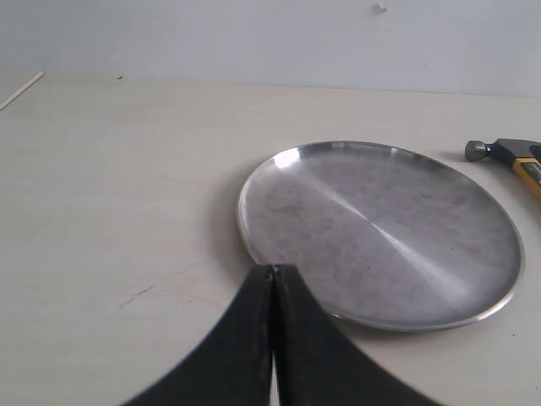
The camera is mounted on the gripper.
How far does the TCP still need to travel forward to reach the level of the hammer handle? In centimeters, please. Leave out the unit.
33.8
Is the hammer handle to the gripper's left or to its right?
right
